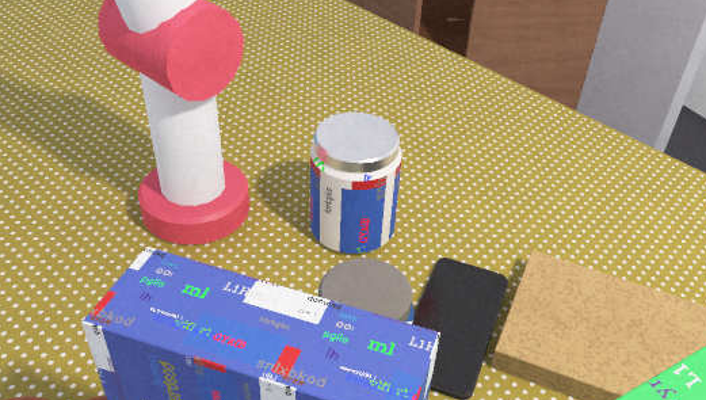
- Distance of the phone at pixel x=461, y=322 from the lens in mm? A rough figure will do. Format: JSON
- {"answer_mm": 642}
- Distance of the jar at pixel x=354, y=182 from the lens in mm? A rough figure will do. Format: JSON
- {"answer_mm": 648}
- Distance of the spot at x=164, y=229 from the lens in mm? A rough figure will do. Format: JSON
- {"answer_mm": 705}
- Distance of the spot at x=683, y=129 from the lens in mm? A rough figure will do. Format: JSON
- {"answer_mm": 2609}
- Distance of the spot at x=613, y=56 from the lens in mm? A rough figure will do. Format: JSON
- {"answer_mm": 2119}
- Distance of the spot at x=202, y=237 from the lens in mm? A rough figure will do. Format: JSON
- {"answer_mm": 709}
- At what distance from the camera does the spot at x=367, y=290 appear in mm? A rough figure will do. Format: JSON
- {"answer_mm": 473}
